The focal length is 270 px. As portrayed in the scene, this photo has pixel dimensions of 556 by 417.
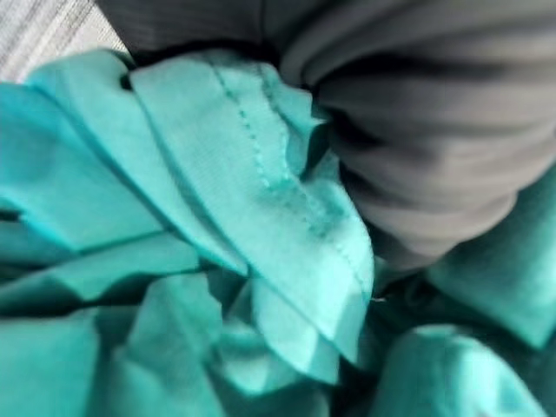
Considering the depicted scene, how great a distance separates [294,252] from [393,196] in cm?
2.7

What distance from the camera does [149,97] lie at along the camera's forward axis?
0.056 metres

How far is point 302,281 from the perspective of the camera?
60 mm

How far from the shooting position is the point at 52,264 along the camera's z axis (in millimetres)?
60

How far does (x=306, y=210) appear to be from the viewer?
0.063m

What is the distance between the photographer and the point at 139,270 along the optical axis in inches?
2.40

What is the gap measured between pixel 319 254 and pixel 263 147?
2.7 centimetres

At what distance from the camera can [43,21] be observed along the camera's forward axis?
0.393 metres

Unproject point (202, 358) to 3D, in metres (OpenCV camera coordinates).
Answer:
(-0.017, 0.027, 0.056)

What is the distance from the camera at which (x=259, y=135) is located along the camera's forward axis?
0.196 feet

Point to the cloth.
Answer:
(175, 261)

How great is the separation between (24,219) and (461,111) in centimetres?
8.7

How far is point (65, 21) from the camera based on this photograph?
402 mm

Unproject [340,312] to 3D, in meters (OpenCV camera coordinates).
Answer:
(0.013, 0.020, 0.063)
